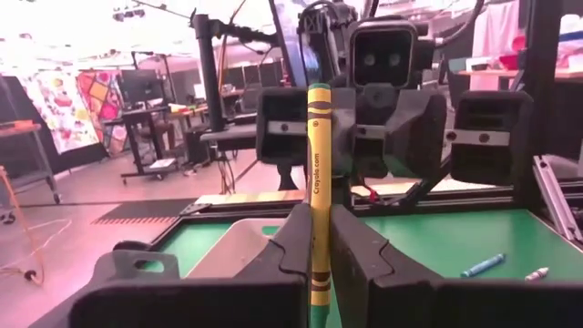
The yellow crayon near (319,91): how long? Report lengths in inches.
3.1 inches
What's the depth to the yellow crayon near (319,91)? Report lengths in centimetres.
10.8 centimetres
